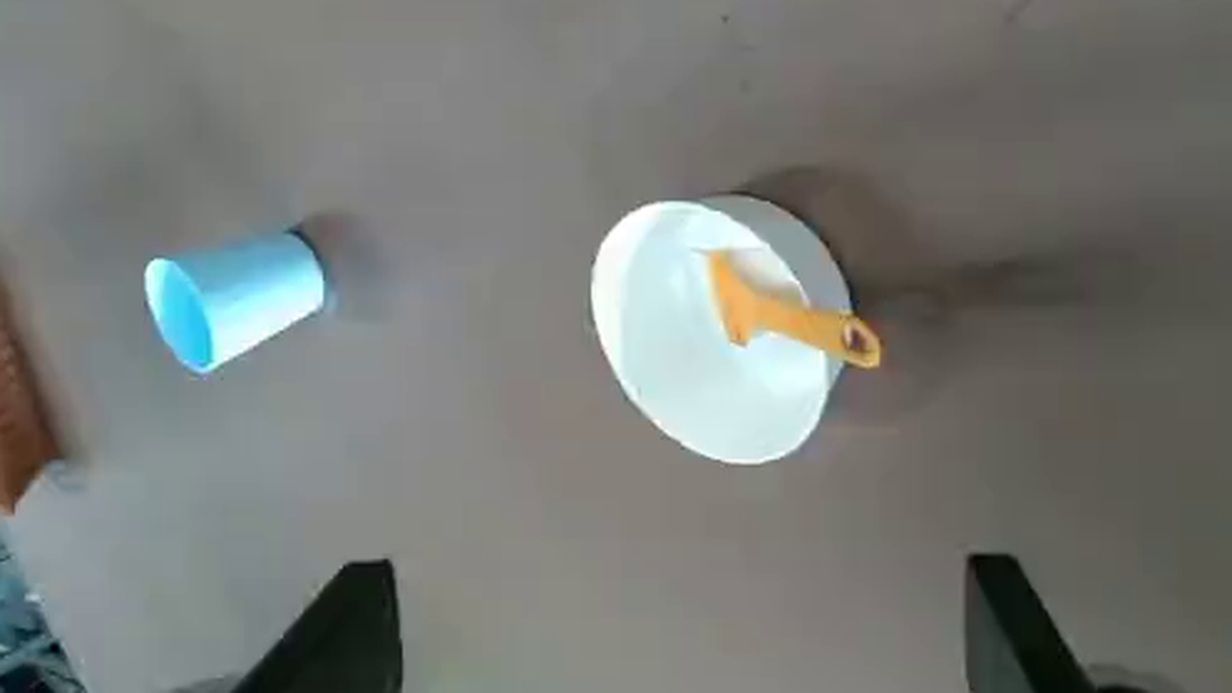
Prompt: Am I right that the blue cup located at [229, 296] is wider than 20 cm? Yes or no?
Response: No

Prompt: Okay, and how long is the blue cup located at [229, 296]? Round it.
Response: ~10 cm

